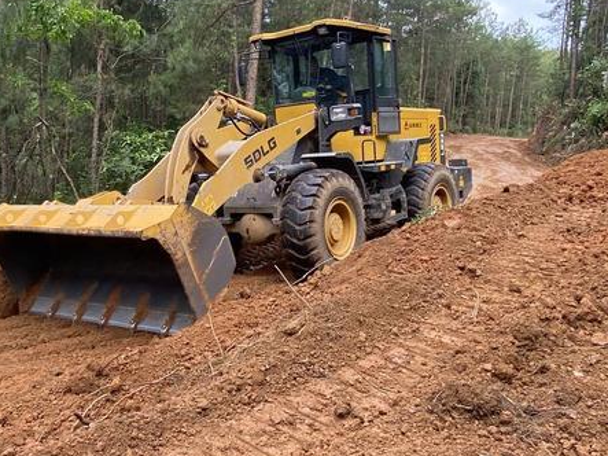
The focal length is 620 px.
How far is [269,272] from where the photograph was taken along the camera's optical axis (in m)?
6.43

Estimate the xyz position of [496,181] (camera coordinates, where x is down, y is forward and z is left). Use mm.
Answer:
(-1287, 17358, -5329)

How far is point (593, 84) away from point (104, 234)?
22579mm

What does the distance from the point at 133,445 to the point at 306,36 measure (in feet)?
17.8

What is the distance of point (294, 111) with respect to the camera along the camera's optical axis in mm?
7499

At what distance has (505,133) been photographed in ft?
158

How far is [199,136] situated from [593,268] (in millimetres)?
3485

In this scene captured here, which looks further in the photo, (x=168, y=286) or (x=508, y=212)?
(x=508, y=212)

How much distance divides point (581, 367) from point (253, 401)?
6.02 feet

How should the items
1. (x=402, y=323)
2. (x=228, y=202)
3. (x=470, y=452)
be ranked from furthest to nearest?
(x=228, y=202), (x=402, y=323), (x=470, y=452)

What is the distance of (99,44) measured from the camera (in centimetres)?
1469

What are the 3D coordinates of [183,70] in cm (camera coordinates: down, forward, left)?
(-424, 1639, 326)

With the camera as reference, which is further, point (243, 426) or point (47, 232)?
point (47, 232)

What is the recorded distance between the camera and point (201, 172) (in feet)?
19.6

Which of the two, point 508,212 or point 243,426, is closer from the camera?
point 243,426

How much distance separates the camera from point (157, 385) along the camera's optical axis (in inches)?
143

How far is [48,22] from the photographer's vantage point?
1013cm

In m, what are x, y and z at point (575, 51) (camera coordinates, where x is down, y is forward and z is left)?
(-7.60, 26.80, -11.68)

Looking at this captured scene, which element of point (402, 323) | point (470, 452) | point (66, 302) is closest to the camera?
point (470, 452)

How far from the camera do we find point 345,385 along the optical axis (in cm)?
355

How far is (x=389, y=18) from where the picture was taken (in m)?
30.6

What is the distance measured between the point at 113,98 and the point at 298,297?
13.3 meters

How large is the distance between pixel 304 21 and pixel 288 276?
14453 millimetres
